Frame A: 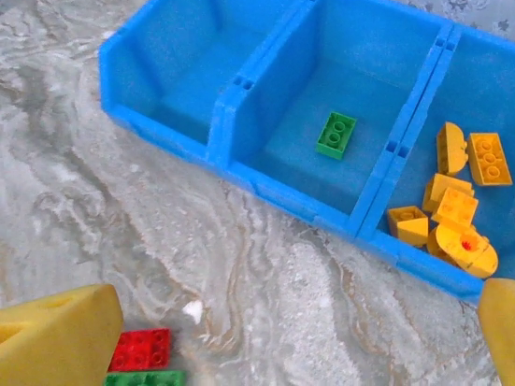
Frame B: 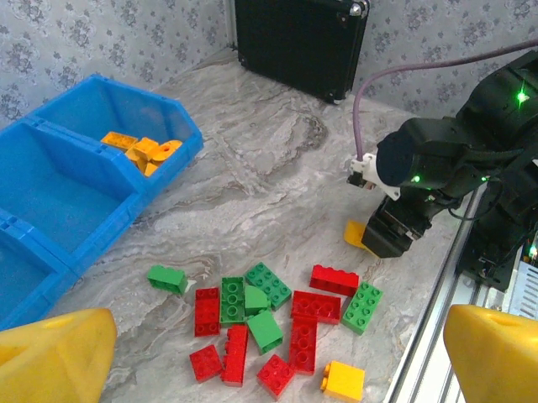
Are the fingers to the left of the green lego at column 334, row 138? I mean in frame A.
yes
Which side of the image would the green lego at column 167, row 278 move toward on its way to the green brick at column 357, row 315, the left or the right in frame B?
right
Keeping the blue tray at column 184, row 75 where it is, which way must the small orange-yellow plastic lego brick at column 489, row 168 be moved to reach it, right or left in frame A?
left
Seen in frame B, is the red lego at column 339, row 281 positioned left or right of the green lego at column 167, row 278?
right
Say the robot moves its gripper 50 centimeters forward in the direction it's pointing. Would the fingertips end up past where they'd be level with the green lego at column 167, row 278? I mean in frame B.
yes
